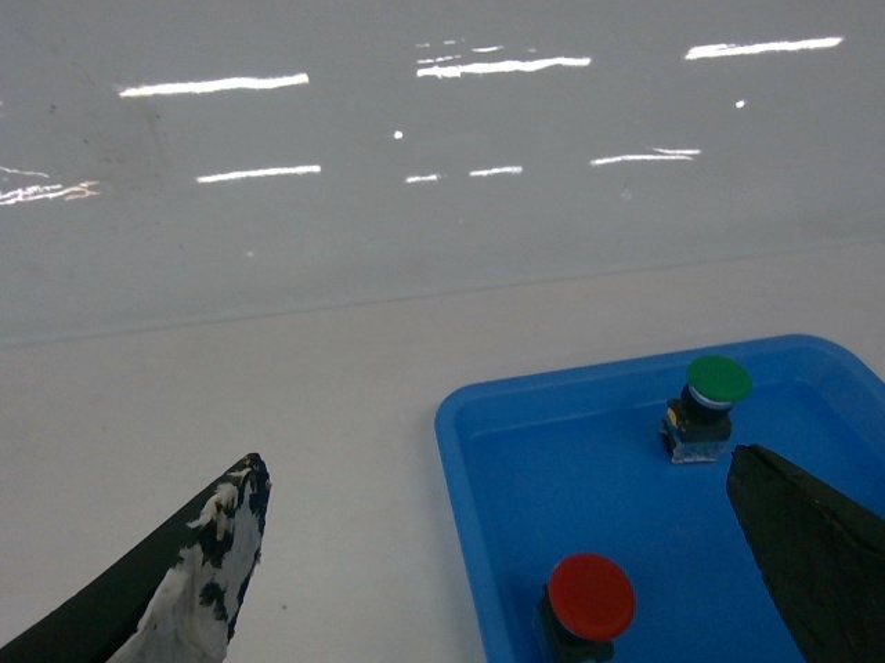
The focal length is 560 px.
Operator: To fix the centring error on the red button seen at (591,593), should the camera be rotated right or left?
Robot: Right.
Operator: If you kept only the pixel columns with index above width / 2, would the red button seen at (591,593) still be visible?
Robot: Yes.
